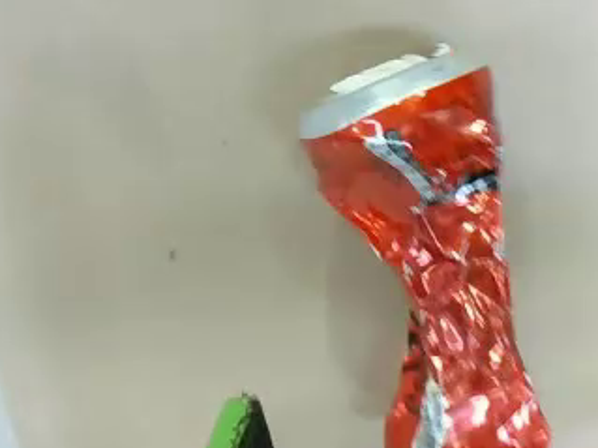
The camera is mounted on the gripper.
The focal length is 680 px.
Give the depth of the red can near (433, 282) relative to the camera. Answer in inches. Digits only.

6.4

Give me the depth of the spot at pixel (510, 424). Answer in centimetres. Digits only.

17.3

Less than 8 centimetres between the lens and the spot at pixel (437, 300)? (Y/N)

N

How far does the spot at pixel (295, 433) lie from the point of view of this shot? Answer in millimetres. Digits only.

236

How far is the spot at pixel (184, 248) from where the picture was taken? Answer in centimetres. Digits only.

21.4

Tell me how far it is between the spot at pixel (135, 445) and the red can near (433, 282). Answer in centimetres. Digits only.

14.1

